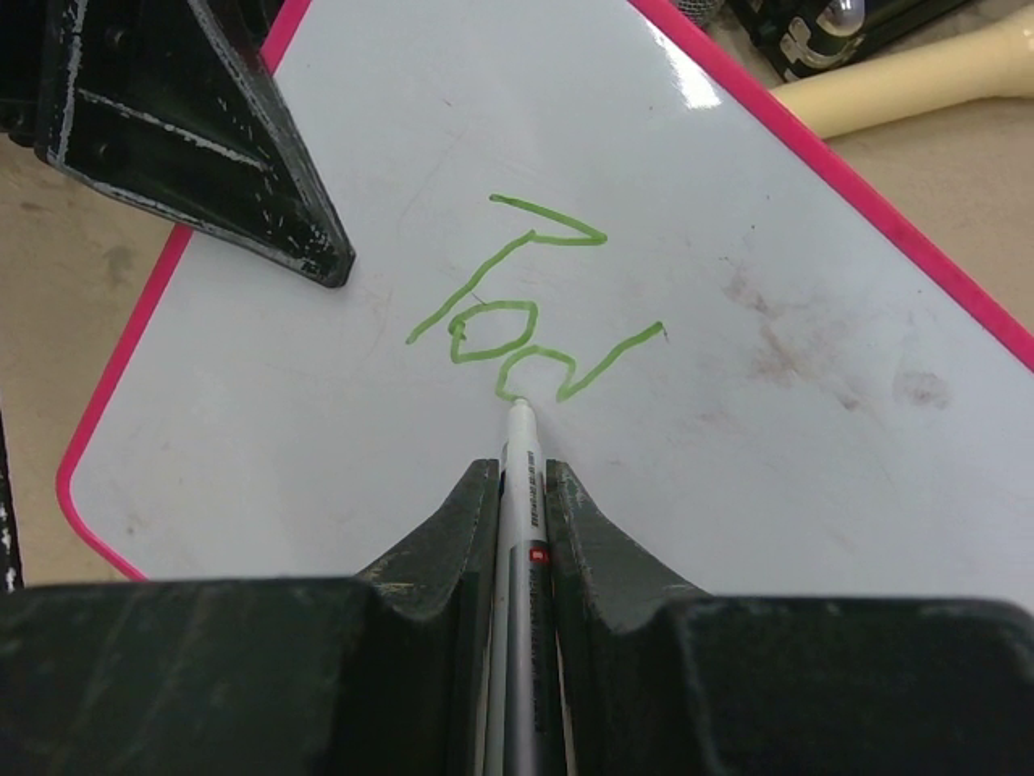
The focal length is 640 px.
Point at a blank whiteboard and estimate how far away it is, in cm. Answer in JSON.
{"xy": [819, 429], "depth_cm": 16.9}
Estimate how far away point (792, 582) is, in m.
0.186
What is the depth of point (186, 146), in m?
0.175
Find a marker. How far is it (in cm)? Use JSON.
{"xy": [525, 726], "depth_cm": 8.6}
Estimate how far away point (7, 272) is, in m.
0.339
